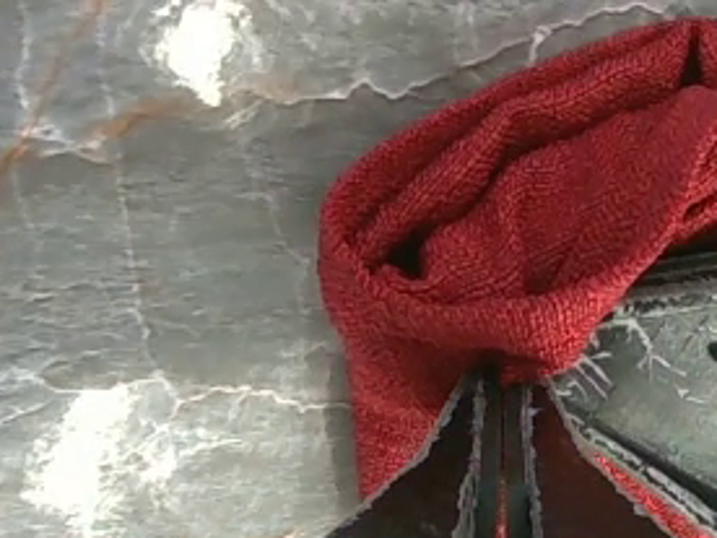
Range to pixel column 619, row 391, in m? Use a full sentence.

The depth of pixel column 619, row 391 is 0.146 m.

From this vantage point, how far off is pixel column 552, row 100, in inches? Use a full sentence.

The distance between the lens and pixel column 552, row 100 is 5.8 in.

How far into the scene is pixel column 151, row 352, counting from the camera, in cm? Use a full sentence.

Along the camera's viewing axis, pixel column 151, row 352 is 14.6 cm out.

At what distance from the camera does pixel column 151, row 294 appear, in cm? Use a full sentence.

The depth of pixel column 151, row 294 is 14.3 cm.

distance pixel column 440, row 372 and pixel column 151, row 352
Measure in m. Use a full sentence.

Measured in 3D, the distance from pixel column 440, row 372 to pixel column 151, row 352 is 0.040 m.

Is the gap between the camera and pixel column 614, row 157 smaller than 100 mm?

No

